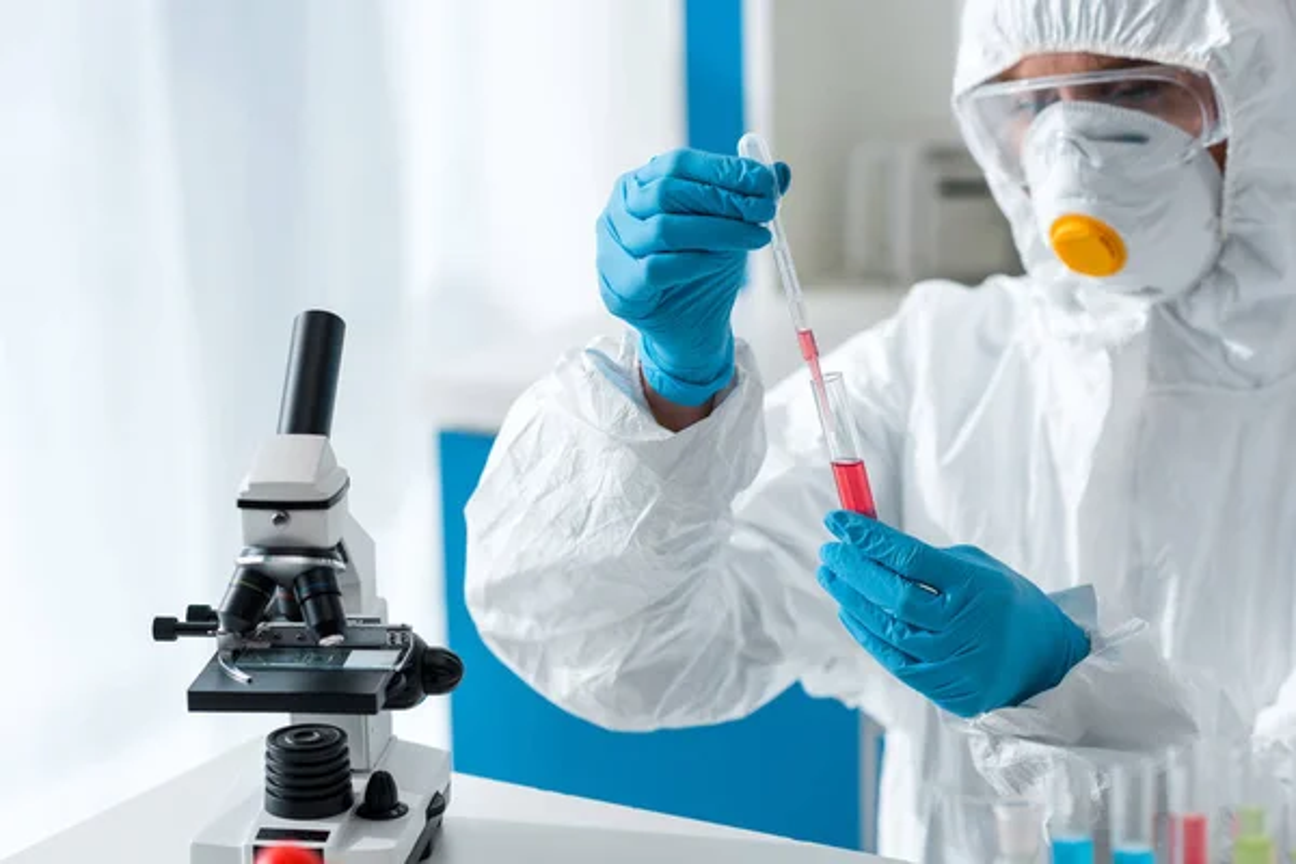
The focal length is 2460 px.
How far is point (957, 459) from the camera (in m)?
1.356
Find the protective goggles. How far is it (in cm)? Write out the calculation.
Location: (1104, 87)
Edge pixels: (964, 119), (1212, 96)
Size in the image = sqrt((1212 - 964)^2 + (119 - 96)^2) = 249 px
Actual size ≈ 13.1 cm
Distance = focal length * actual size / size in the image = 2460 * 13.1 / 249 = 129.4 cm
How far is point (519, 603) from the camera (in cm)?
127.7
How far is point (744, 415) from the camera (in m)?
1.227
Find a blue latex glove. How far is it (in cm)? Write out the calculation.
Location: (951, 623)
Edge pixels: (821, 551), (1063, 677)
Size in the image = sqrt((1063 - 821)^2 + (677 - 551)^2) = 273 px
Actual size ≈ 12.8 cm
Distance = focal length * actual size / size in the image = 2460 * 12.8 / 273 = 115.3 cm
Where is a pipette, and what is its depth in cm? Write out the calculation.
Location: (808, 353)
Edge pixels: (748, 132), (860, 513)
Size in the image = sqrt((860 - 748)^2 + (513 - 132)^2) = 397 px
Actual size ≈ 18.8 cm
Distance = focal length * actual size / size in the image = 2460 * 18.8 / 397 = 116.5 cm
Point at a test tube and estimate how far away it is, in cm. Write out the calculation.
Location: (843, 446)
Edge pixels: (826, 372), (860, 513)
Size in the image = sqrt((860 - 826)^2 + (513 - 372)^2) = 145 px
Actual size ≈ 6.9 cm
Distance = focal length * actual size / size in the image = 2460 * 6.9 / 145 = 117.1 cm
